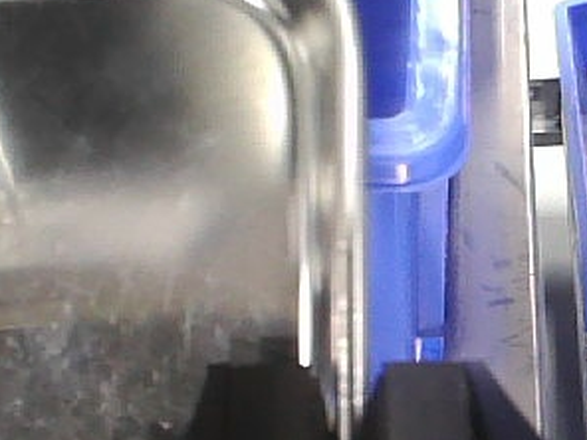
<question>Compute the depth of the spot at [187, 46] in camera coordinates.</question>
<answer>16.3 centimetres.</answer>
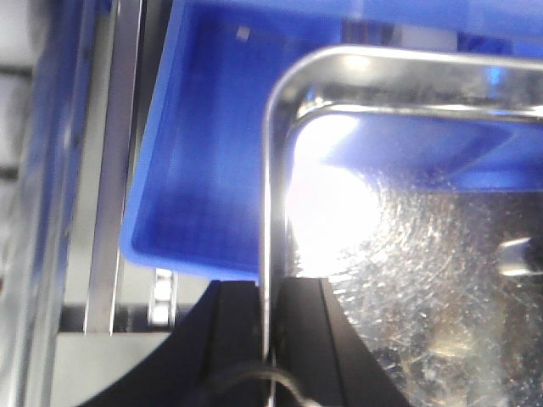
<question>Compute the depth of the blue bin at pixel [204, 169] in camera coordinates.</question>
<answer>68.8 centimetres.</answer>
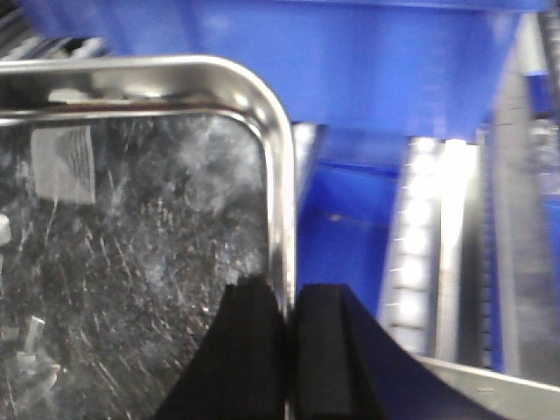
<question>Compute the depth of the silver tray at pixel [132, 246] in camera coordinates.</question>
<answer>15.6 centimetres.</answer>
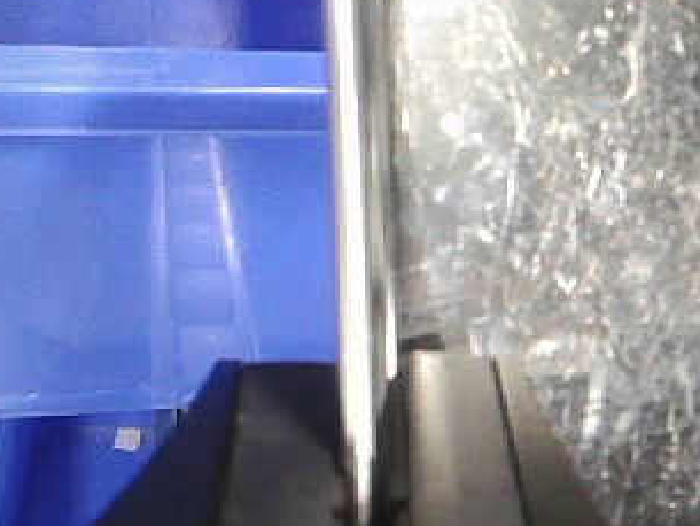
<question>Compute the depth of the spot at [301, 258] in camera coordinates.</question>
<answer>35.6 centimetres.</answer>
